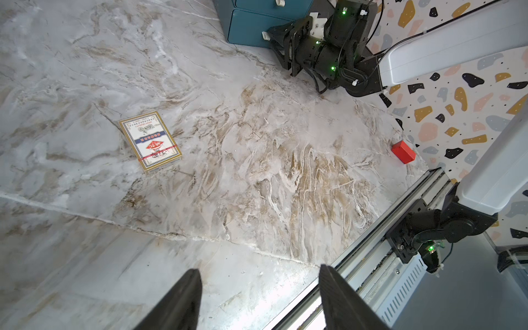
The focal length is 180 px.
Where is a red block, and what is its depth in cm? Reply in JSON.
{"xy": [404, 153], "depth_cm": 54.1}
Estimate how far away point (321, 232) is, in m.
0.368
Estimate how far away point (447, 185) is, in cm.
60.6
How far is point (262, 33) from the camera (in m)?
0.457
